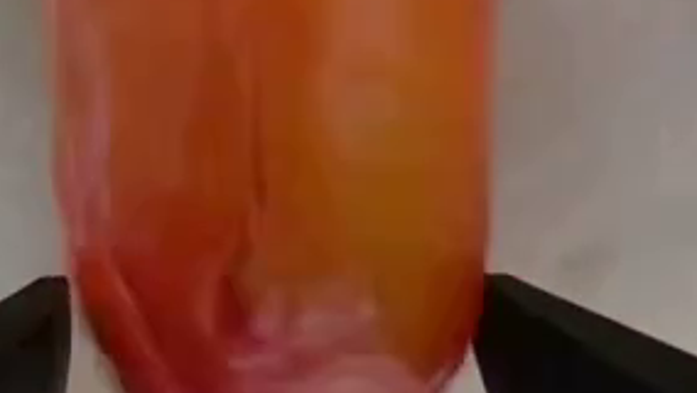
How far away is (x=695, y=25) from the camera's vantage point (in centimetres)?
13.4

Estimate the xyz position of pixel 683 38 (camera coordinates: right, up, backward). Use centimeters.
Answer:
(5.1, 2.5, -13.4)

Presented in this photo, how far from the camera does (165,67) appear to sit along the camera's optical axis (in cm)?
8.9

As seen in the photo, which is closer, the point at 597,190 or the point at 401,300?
the point at 401,300

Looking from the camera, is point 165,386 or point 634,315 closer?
point 165,386

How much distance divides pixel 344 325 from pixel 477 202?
0.025m

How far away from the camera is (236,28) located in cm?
8.8

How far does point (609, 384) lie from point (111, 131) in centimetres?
5.9

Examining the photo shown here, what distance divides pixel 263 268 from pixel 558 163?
65mm

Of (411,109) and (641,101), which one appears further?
(641,101)

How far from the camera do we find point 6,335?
79 millimetres

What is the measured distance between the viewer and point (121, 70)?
0.290 ft

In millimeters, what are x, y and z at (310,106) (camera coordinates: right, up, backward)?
(-5, 10, -92)

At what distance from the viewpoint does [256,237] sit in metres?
0.094

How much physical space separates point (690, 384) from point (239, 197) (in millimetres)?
48

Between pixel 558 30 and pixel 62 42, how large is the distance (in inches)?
3.08

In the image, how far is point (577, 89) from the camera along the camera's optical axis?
0.445ft

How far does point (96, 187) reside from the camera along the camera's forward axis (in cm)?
9.2

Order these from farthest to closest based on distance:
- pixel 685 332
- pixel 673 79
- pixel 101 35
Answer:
pixel 685 332 → pixel 673 79 → pixel 101 35

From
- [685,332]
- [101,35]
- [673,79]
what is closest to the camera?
[101,35]

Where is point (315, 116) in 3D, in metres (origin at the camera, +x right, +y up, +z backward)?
(-0.004, 0.009, -0.092)

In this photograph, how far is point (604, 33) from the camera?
0.132 metres

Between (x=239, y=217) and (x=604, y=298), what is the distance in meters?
0.083
